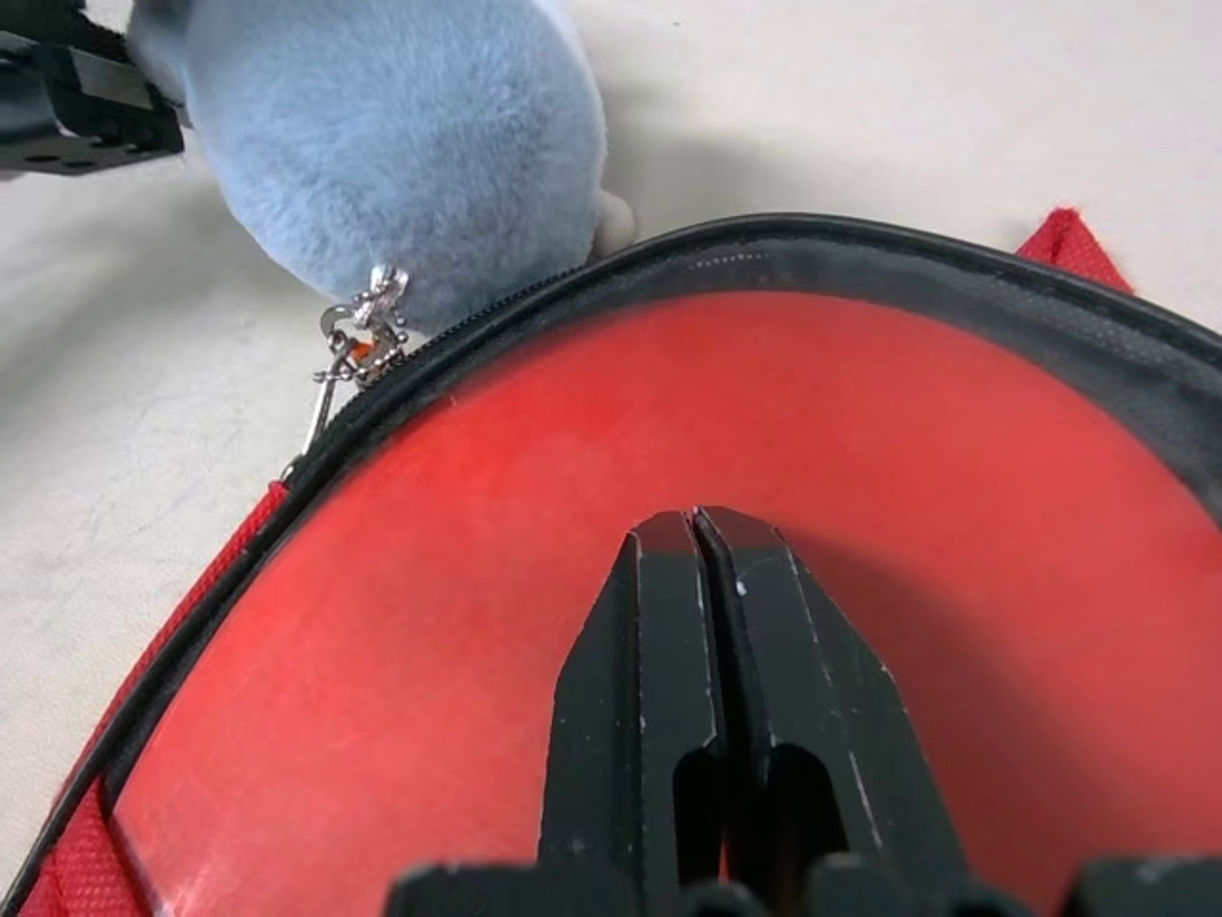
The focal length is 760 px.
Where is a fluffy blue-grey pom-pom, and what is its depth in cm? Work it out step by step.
Pixel: (411, 134)
Edges: (212, 168), (602, 168)
Size in pixels = 602 - 212 = 390 px
Real size ≈ 6.5 cm
Depth = focal length · real size / size in pixels = 760 · 6.5 / 390 = 12.7 cm
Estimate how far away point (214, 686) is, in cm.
11.4
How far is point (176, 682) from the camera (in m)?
0.12
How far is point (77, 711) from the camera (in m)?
0.14
